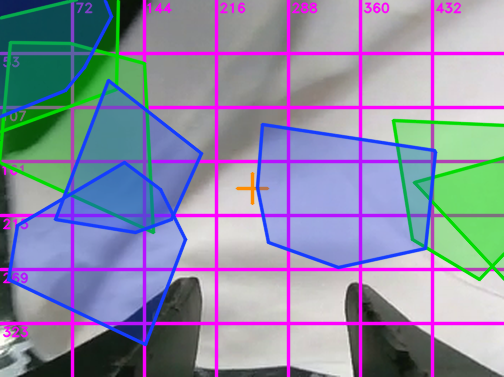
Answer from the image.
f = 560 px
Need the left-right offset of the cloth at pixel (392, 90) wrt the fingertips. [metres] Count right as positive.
+0.036
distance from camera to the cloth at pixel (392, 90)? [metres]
0.170
